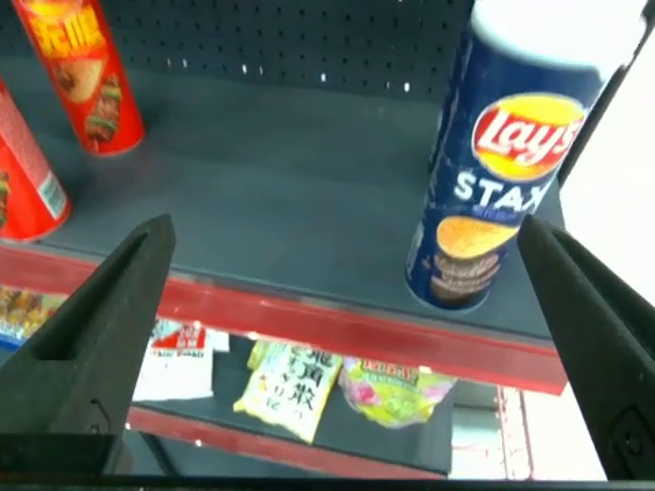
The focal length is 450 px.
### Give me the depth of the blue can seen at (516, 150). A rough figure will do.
22 centimeters

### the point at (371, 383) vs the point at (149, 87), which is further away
the point at (371, 383)

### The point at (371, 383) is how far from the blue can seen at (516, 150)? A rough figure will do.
49 centimeters

